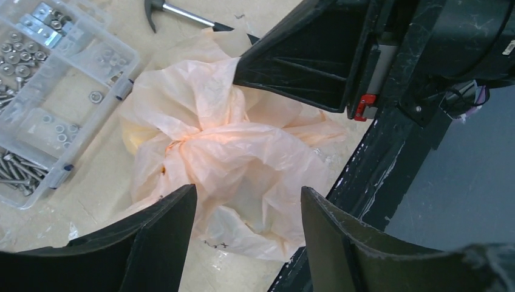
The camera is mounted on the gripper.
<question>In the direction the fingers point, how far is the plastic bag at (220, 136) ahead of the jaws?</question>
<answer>Approximately 0.037 metres</answer>
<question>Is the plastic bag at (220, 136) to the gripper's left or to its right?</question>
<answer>Left</answer>
